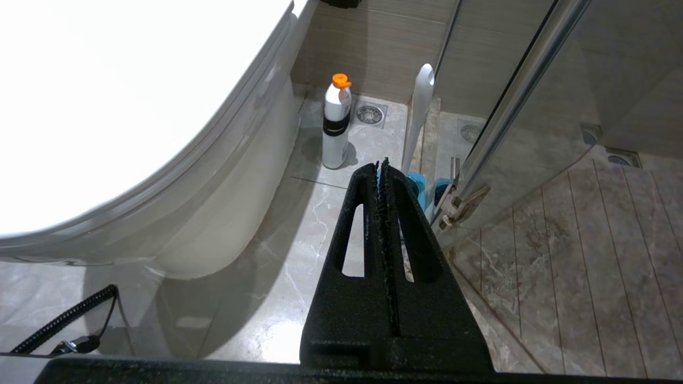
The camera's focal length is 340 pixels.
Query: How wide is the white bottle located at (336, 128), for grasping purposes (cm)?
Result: 5.7 centimetres
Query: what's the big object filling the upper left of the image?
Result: It's a white toilet.
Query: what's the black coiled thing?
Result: It's a coiled cable lying on the floor.
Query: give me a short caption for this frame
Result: Gripper over a bathroom floor
